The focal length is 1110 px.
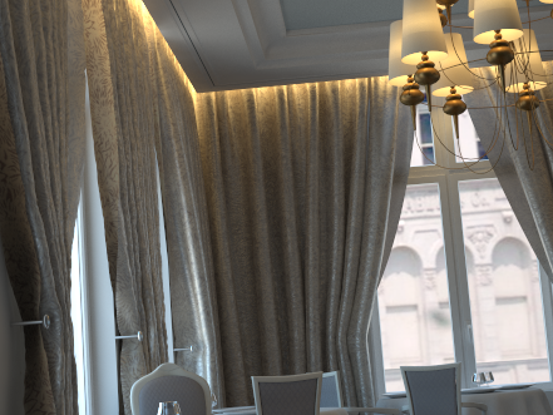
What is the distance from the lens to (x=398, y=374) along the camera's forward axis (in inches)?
699

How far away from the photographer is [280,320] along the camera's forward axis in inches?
447

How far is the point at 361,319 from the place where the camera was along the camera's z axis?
10.9 meters

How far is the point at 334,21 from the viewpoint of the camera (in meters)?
10.4

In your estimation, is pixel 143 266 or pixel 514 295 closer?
pixel 143 266

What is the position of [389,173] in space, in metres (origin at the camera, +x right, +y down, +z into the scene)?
(1.14, -0.34, 11.23)

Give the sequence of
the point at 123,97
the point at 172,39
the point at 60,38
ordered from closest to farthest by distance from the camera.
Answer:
the point at 60,38, the point at 123,97, the point at 172,39

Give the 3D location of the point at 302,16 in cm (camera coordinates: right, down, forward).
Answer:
(24, -174, 1017)

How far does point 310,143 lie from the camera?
37.3 feet

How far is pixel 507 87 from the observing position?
694 cm

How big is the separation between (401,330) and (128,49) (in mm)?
10671

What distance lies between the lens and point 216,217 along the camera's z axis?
1130cm

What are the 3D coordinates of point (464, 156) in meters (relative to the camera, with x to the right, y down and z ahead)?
(3.06, -0.84, 18.18)

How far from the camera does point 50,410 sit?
206 inches

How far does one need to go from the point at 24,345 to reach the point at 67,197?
2.67 feet

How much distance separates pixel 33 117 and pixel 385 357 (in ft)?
43.0

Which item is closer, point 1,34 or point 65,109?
point 1,34

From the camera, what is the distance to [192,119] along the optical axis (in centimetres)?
1095

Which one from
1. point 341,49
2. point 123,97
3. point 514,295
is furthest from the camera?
point 514,295

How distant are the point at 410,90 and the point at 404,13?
1.79ft

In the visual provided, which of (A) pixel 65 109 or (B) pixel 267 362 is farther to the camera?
(B) pixel 267 362

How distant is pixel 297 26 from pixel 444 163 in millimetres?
2359

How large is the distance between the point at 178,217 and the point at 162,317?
1932mm
